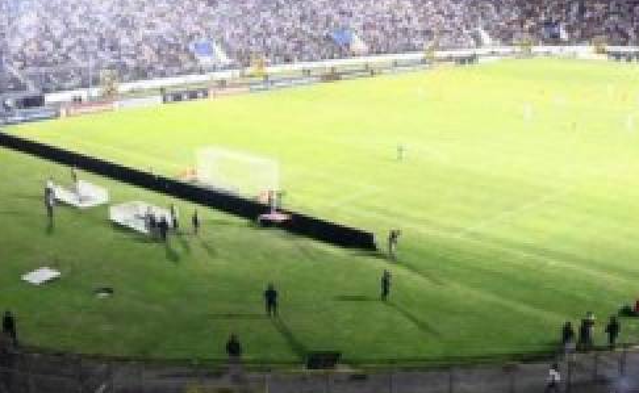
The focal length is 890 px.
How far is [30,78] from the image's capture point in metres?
74.8

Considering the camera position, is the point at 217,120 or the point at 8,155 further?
the point at 217,120

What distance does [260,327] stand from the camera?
95.0ft

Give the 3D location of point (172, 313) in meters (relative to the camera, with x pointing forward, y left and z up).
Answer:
(30.20, 4.83, -3.93)

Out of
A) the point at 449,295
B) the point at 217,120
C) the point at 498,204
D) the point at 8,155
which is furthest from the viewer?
the point at 217,120

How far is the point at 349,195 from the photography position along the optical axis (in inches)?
1754

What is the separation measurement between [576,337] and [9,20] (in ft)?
221

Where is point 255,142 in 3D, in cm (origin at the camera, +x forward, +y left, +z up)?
(5665, 387, 331)

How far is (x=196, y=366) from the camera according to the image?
2647 cm

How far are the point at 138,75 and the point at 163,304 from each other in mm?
53207

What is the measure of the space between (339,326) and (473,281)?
6311 mm

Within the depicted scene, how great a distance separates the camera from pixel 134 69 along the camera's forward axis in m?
82.1

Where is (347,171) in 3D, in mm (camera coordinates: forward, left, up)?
(49378, -1623, 1343)

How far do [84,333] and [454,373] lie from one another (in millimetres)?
11728

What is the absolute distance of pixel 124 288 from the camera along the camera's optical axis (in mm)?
32470

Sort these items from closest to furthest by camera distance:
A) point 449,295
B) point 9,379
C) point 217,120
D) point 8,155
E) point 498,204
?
point 9,379, point 449,295, point 498,204, point 8,155, point 217,120

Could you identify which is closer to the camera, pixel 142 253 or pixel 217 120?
pixel 142 253

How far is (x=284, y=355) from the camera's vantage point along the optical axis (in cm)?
2701

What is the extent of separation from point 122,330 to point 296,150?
2711 cm

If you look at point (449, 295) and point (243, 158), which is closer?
point (449, 295)

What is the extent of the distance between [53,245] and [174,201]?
734cm

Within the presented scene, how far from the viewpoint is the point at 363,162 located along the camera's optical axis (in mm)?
51299

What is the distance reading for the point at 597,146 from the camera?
2134 inches
